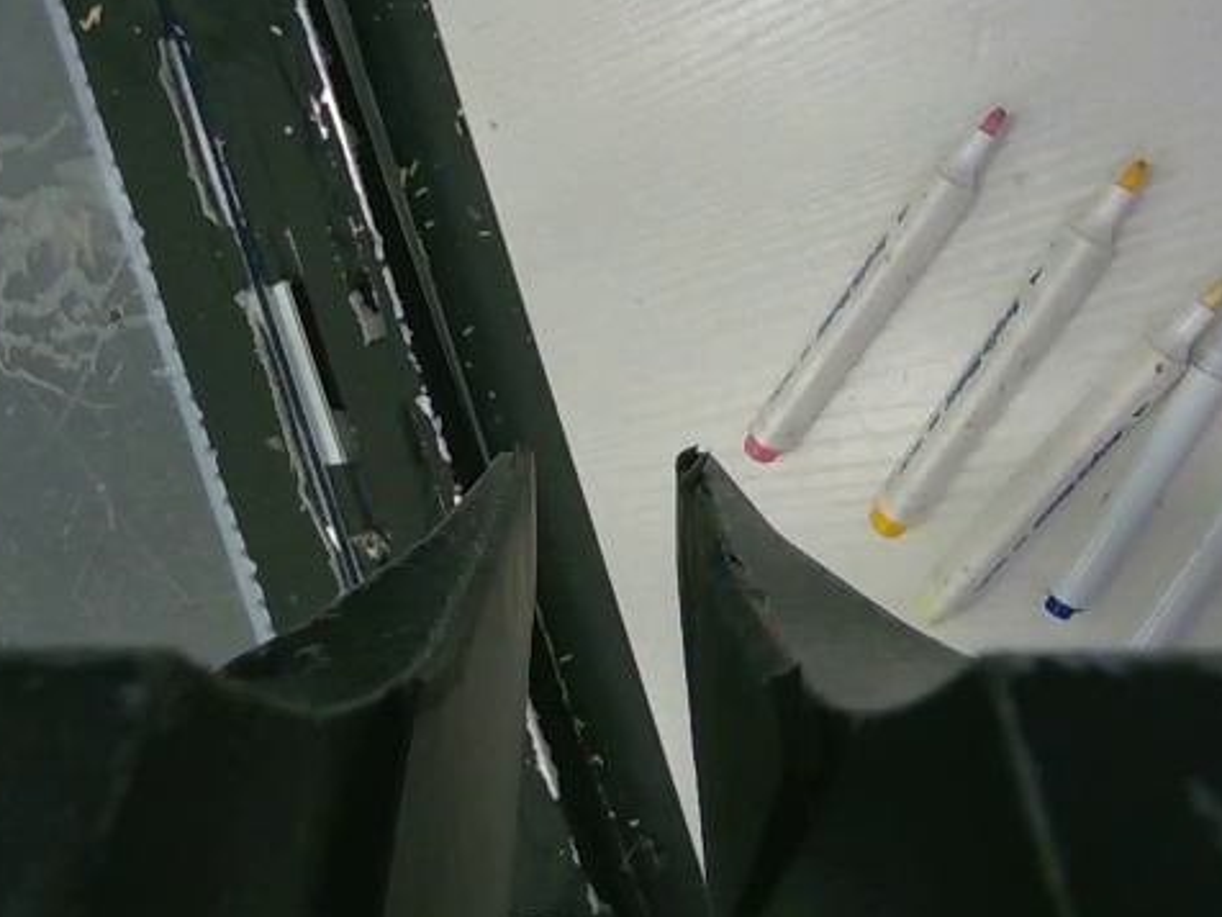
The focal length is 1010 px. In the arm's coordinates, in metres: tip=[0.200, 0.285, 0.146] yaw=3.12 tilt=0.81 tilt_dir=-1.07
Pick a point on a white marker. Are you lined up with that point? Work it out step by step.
White marker: at (930, 219)
Going straight down, the gripper lands at: (842, 325)
Offset right in the image ≈ 0.021 m
Offset up in the image ≈ 0.028 m
Image right, in the arm's axes = (cos(yaw), sin(yaw)) = (cos(3.12), sin(3.12)) = (-1.000, 0.022)
Image up, in the arm's axes = (-sin(yaw), cos(yaw)) = (-0.022, -1.000)
Move = offset right · image right + offset up · image up = 0.021 · (-1.000, 0.022) + 0.028 · (-0.022, -1.000) = (-0.022, -0.028) m
New position = tip + move = (0.200, 0.285) + (-0.022, -0.028) = (0.178, 0.257) m
Distance to move = √((-0.022)² + (-0.028)²) = 0.036 m
Lined up (within 0.02 m)? 0.036 ≥ 0.02, so no
